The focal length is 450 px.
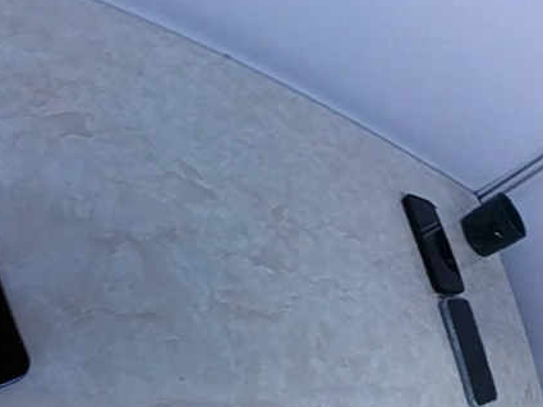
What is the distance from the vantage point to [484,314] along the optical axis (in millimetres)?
621

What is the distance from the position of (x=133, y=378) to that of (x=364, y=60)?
1.654 feet

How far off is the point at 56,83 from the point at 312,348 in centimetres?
31.8

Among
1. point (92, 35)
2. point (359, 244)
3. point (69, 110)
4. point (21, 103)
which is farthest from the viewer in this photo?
point (359, 244)

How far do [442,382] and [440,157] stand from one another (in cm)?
45.8

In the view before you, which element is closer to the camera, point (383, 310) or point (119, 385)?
point (119, 385)

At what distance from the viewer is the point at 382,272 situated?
1.650 feet

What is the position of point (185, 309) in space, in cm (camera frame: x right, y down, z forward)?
(-6.2, 7.7, 31.8)

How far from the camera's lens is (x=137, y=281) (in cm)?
30.6

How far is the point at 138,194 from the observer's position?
1.135 ft

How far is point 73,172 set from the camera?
0.32 m

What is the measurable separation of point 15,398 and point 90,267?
104 millimetres

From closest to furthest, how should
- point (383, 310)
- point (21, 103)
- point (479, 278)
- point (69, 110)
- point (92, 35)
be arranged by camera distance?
point (21, 103)
point (69, 110)
point (92, 35)
point (383, 310)
point (479, 278)

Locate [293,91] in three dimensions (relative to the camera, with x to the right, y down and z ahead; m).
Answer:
(0.029, -0.151, 0.593)

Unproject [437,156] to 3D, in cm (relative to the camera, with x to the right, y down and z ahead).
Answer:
(30.6, -9.0, 79.6)

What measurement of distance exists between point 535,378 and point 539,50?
545 mm

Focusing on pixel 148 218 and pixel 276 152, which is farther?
pixel 276 152

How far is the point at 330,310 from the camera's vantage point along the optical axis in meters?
0.41

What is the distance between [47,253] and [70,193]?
2.11 inches

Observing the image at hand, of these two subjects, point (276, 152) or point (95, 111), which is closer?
point (95, 111)

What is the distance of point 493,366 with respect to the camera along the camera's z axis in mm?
563

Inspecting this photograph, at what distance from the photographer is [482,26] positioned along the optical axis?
1.827 ft

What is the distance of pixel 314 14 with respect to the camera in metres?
0.53
